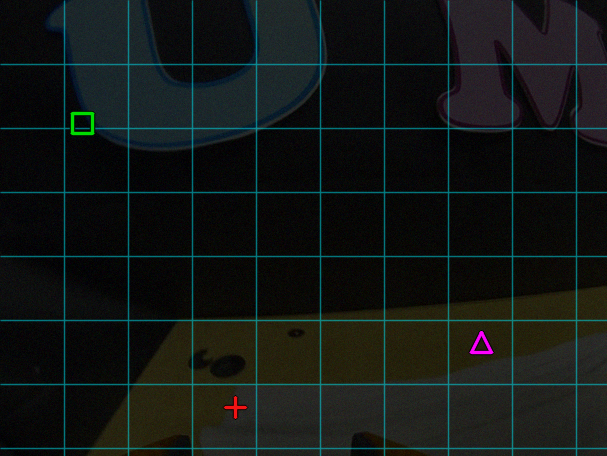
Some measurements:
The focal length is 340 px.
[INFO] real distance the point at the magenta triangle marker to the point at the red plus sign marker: 0.351 metres
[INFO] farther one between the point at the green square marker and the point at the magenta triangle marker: the point at the magenta triangle marker
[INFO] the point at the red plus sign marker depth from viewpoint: 0.341 metres
